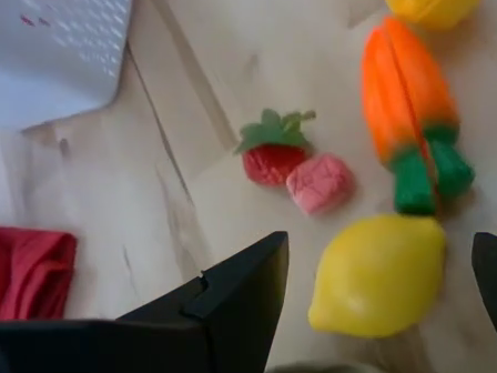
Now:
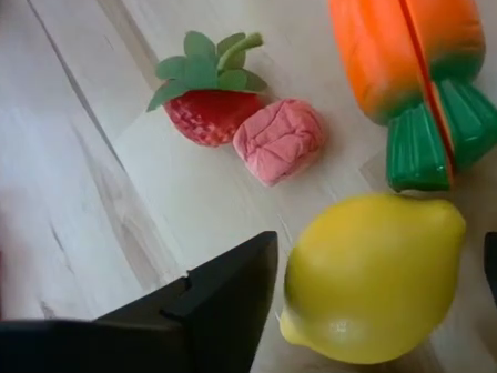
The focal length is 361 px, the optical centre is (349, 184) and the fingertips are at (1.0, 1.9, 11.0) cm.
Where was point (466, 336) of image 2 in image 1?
[450, 335]
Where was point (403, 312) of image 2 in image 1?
[401, 294]
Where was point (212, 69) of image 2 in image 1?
[279, 132]
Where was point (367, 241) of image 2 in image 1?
[379, 243]
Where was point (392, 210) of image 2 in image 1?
[394, 222]
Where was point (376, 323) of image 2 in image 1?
[382, 301]
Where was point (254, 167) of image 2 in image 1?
[299, 199]
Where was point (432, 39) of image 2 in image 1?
[424, 114]
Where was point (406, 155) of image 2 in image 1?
[406, 188]
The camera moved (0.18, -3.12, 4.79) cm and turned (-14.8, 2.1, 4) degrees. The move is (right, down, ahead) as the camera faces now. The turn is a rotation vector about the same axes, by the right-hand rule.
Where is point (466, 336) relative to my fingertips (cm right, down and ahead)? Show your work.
Match in image 1: (450, 335)
Lens distortion: small
With the camera's turn undone = (450, 335) rotated by (14.8, -2.1, -4) degrees = (436, 227)
Shift in y = 227 − 336 = -109 px
Pixels from centre = 227 − 184 = 43 px
Depth = (focal length × move down − pixels from centre × move ahead) ÷ shift = (361 × (-3.12) − 43 × 4.79) ÷ (-109) = (-1126.32 − 205.97) ÷ (-109) = -1332.29 ÷ (-109) = 12.2 cm
Right of the camera = (x − centre x) × depth ÷ focal length = (466 − 349) × 12.2 ÷ 361 = 4.0 cm
Down from the camera = (y − centre y) × depth ÷ focal length = (336 − 184) × 12.2 ÷ 361 = 5.1 cm
Offset = (right, down, depth) − fingertips = (4.0, 5.1, 12.2) − (1.0, 1.9, 11.0) = (3.0, 3.2, 1.2) cm
Would the fingertips close on that exact spot? no
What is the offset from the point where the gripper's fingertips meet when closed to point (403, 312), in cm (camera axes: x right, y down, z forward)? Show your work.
Match in image 1: (401, 294)
Lens distortion: small
With the camera's turn undone = (401, 294) rotated by (14.8, -2.1, -4) degrees = (390, 194)
Shift in y = 194 − 312 = -118 px
Pixels from centre = 194 − 184 = 10 px
Depth = (focal length × move down − pixels from centre × move ahead) ÷ shift = (361 × (-3.12) − 10 × 4.79) ÷ (-118) = (-1126.32 − 47.9) ÷ (-118) = -1174.22 ÷ (-118) = 10.0 cm
Right of the camera = (x − centre x) × depth ÷ focal length = (403 − 349) × 10.0 ÷ 361 = 1.5 cm
Down from the camera = (y − centre y) × depth ÷ focal length = (312 − 184) × 10.0 ÷ 361 = 3.5 cm
Offset = (right, down, depth) − fingertips = (1.5, 3.5, 10.0) − (1.0, 1.9, 11.0) = (0.5, 1.6, -1.0) cm
Would the fingertips close on that exact spot? maybe
